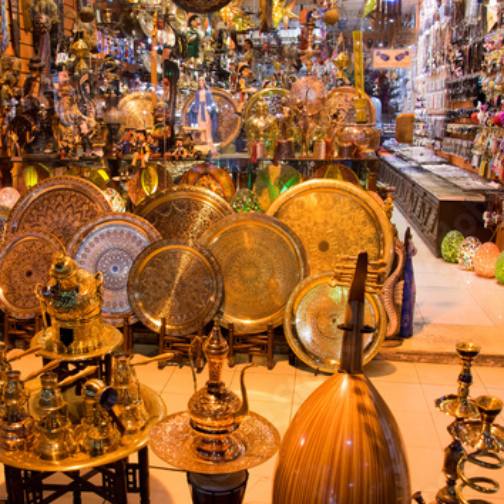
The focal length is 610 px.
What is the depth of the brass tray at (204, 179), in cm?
440.2
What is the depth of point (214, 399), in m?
1.44
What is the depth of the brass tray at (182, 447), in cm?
149.6
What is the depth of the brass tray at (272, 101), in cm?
474.2
